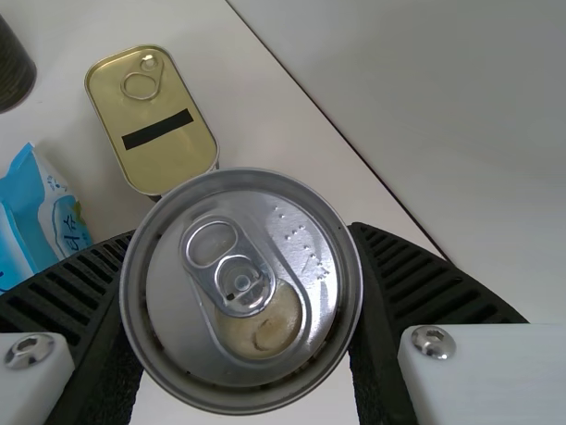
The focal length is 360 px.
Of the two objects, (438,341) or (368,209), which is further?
(368,209)

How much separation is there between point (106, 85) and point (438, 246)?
24.4 centimetres

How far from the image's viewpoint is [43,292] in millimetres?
82

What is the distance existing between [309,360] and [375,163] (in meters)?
0.205

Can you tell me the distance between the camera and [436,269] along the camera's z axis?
0.090 meters

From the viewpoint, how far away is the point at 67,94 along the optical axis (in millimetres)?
272

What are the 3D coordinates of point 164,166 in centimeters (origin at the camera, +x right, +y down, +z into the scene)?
(-6.8, -2.7, 20.8)

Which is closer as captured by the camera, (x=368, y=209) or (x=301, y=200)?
(x=301, y=200)

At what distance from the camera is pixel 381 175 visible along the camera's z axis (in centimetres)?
26.4

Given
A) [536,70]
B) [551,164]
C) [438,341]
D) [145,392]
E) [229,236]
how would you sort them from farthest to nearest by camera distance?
[536,70]
[551,164]
[145,392]
[229,236]
[438,341]

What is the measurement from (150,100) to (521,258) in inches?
10.44

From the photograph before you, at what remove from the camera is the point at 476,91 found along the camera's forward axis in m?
0.282

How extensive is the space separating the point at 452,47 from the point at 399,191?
13.4cm

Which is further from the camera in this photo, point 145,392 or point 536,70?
point 536,70

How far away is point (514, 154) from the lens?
0.878 ft

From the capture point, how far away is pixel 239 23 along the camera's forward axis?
0.979ft

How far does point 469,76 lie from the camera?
0.286 m

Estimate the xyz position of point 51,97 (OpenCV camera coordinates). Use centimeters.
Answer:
(-17.6, -8.7, 27.1)

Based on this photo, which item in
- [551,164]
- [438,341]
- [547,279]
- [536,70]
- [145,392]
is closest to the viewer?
[438,341]

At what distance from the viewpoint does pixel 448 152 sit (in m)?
0.267

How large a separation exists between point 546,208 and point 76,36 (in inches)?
14.97

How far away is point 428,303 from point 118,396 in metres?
0.071

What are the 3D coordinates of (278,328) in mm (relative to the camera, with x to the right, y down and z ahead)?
(-1, 26, 83)
